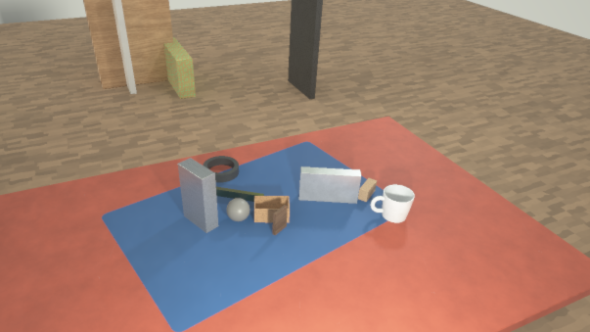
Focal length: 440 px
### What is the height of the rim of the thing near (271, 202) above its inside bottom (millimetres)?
40 millimetres

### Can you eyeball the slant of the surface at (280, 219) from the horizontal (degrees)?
90 deg

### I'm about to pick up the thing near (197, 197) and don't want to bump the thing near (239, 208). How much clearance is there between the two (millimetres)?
27 millimetres

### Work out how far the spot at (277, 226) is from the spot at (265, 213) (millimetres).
51 millimetres

